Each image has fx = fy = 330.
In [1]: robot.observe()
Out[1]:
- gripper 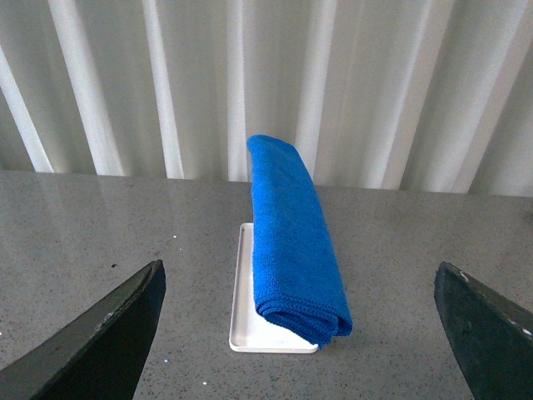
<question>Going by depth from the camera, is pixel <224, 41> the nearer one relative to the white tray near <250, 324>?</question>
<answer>No.</answer>
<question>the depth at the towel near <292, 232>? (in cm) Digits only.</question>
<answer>37</answer>
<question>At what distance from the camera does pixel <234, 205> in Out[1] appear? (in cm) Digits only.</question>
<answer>65</answer>
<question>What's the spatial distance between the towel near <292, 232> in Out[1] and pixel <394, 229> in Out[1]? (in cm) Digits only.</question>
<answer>32</answer>
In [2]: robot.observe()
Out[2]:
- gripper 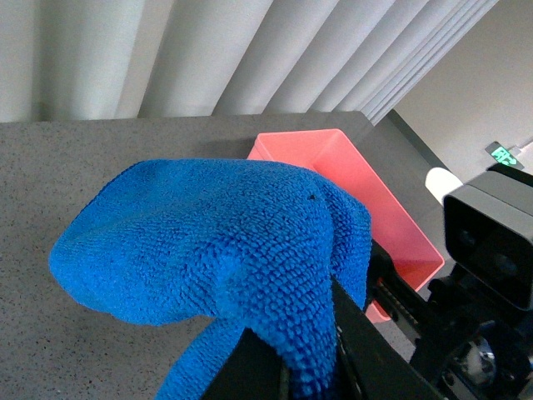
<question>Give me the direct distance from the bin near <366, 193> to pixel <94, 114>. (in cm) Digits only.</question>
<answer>51</answer>
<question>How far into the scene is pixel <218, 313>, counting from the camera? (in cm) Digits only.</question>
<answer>8</answer>
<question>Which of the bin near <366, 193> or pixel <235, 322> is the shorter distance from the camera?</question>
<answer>pixel <235, 322></answer>
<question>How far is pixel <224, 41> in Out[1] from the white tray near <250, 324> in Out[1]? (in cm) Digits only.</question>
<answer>48</answer>
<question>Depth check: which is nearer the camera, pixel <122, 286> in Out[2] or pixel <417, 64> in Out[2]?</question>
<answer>pixel <122, 286> in Out[2]</answer>
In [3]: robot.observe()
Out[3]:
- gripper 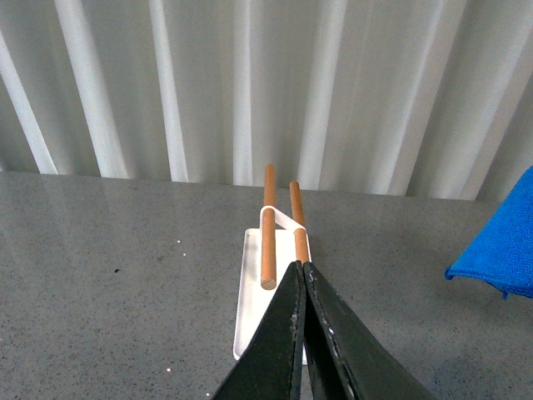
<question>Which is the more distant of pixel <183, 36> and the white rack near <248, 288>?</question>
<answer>pixel <183, 36></answer>
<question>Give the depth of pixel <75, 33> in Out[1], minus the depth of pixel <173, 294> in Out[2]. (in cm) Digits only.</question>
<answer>48</answer>
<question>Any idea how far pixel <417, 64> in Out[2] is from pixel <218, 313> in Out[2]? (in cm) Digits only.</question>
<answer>116</answer>
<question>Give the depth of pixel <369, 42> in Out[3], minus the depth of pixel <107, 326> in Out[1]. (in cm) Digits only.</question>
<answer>51</answer>
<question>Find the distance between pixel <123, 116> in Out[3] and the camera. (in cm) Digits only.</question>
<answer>66</answer>
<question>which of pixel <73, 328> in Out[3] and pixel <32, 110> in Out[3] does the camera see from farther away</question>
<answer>pixel <32, 110> in Out[3]</answer>
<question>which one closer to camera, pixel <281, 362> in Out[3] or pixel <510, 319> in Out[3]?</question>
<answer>pixel <281, 362> in Out[3]</answer>
